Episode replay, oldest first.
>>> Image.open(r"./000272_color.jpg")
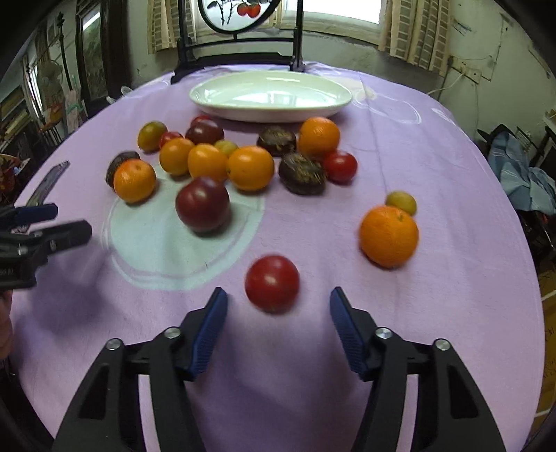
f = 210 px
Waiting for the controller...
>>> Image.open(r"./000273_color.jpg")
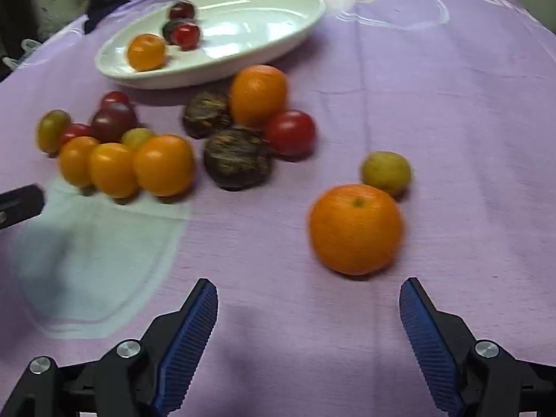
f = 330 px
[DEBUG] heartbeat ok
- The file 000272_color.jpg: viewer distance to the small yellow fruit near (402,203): 0.150m
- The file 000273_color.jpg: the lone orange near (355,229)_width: 0.042m
